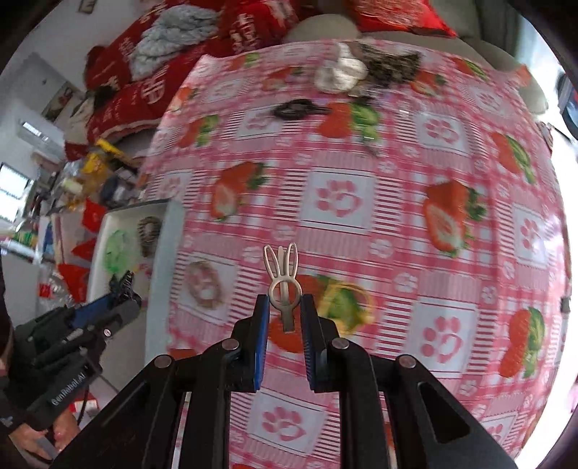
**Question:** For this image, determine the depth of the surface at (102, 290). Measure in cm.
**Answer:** It's 30.9 centimeters away.

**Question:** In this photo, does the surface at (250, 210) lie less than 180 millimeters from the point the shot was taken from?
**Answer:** no

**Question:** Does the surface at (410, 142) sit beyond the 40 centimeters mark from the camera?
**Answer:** no

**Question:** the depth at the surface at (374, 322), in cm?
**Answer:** Around 17.9 centimeters.

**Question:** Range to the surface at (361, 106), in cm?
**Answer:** 24.8 centimeters.

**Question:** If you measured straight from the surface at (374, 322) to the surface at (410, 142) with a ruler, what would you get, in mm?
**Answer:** I get 207 millimeters.

